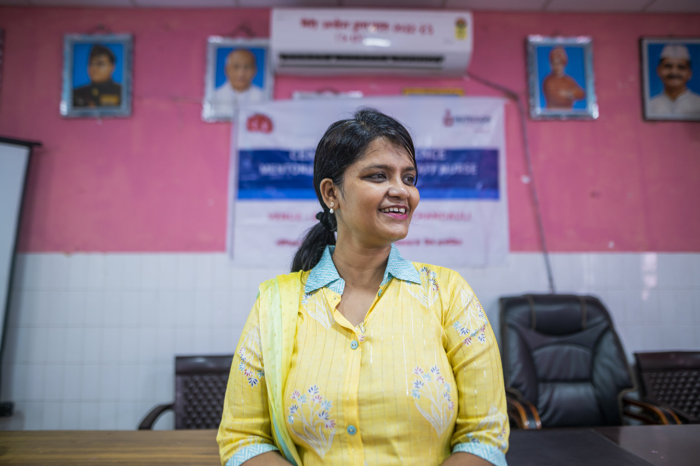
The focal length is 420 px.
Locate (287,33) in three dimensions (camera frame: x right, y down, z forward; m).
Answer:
(-0.40, -1.29, 2.74)

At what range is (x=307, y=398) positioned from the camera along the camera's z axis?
977mm

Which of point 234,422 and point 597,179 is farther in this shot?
point 597,179

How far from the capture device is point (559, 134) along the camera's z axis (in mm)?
2938

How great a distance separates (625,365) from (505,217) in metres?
1.09

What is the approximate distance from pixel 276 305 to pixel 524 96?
2.60 m

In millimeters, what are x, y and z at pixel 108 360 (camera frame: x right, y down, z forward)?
(-1585, 833, 2766)

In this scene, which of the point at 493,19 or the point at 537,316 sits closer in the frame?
the point at 537,316

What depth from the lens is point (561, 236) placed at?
289 centimetres

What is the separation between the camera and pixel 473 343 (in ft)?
3.35

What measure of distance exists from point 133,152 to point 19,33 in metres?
1.17

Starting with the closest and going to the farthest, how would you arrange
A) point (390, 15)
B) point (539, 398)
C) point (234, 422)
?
point (234, 422)
point (539, 398)
point (390, 15)

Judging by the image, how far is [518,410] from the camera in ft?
6.54

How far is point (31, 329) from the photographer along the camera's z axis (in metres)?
2.78

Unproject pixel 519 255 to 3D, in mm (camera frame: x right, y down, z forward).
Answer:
(1151, 156, 2865)

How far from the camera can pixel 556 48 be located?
9.74 feet

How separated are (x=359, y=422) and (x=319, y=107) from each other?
233 cm

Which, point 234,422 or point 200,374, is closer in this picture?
point 234,422

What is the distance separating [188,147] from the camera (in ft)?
9.57

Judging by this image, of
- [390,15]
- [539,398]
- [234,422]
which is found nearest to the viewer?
[234,422]

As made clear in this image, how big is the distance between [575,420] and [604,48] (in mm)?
2502

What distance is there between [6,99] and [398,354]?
3.36 m

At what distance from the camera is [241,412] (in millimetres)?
1034
